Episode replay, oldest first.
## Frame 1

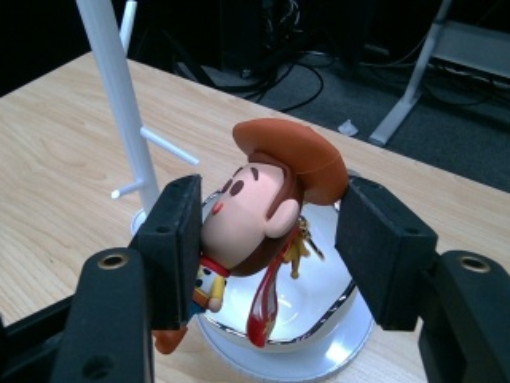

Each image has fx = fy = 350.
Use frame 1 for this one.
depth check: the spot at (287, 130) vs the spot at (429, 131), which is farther Probably the spot at (429, 131).
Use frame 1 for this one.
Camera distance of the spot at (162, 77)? It's roughly 59 centimetres from the lens.
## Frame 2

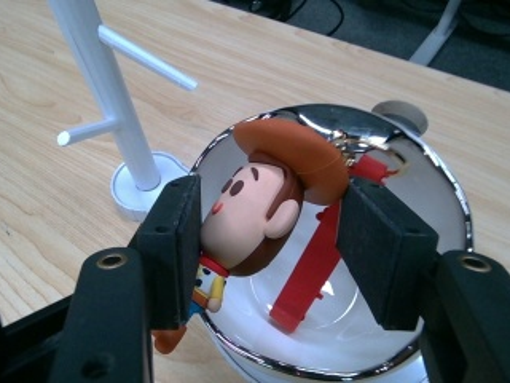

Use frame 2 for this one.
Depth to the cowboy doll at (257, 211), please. That's 9 centimetres.
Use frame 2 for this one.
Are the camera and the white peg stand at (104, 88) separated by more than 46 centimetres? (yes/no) No
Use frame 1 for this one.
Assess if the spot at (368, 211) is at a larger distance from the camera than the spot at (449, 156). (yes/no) No
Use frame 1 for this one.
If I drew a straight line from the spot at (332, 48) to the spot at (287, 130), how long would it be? About 198 centimetres.
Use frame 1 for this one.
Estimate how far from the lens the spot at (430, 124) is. Roughly 155 centimetres.
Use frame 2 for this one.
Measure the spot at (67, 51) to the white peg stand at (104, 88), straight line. Somewhere around 26 centimetres.
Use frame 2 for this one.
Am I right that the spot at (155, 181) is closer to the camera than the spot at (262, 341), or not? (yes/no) No
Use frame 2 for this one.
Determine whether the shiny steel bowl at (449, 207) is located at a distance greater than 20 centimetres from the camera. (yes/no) No
